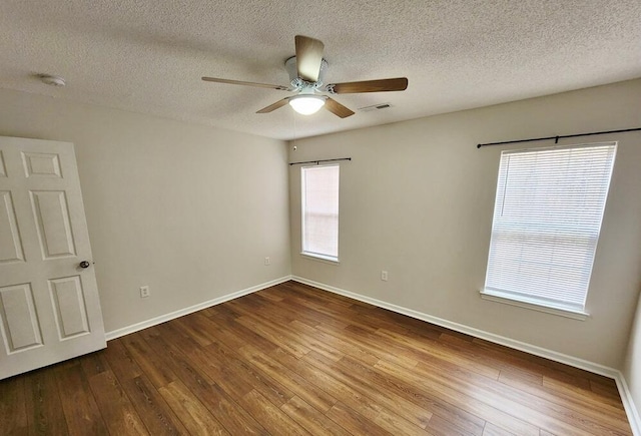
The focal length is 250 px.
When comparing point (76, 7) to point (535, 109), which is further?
point (535, 109)

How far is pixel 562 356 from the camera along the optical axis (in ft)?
7.38

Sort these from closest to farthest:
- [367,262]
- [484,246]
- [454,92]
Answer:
[454,92]
[484,246]
[367,262]

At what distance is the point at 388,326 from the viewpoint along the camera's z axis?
2.89 metres

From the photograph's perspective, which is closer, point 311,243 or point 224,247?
point 224,247

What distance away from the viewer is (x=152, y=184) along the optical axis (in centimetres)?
283

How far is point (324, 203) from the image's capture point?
12.9 ft

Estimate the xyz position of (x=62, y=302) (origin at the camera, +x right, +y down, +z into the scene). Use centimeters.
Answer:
(-235, 77, 224)

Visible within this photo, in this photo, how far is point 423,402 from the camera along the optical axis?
1832mm

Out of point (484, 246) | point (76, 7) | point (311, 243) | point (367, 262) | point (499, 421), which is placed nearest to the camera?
point (76, 7)

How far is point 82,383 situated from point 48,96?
8.19 feet

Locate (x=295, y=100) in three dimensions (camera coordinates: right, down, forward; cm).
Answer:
(-17, -80, 168)

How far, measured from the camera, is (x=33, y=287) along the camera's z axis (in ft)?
6.91

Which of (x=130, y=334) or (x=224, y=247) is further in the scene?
(x=224, y=247)

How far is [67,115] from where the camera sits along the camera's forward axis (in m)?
2.29

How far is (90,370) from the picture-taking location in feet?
7.10

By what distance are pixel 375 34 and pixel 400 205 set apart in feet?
6.78

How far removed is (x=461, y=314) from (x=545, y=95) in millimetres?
2272

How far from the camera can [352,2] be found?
1134mm

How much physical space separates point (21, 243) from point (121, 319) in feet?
3.78

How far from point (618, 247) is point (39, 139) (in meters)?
4.86

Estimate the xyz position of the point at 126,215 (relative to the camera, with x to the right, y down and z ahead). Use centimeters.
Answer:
(-211, -2, 268)

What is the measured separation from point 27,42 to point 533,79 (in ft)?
10.9
